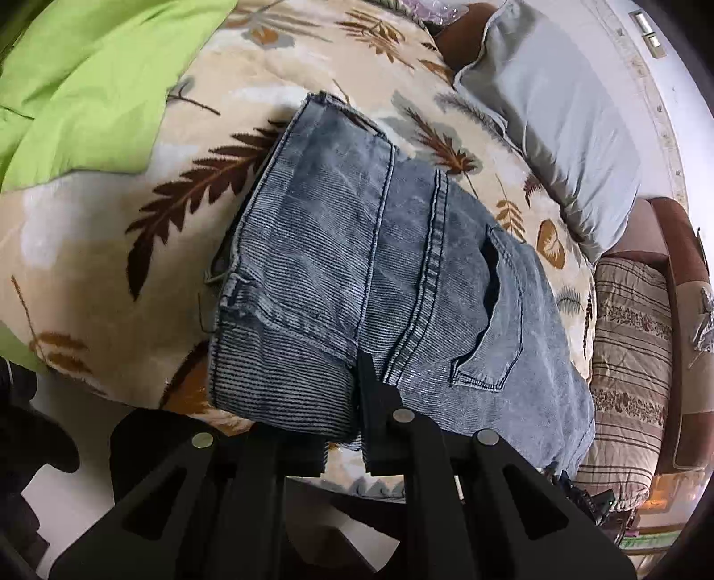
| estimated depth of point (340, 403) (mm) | 92 |
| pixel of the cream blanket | (112, 223) |
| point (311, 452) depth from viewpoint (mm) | 71 |
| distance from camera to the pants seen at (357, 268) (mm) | 133 |
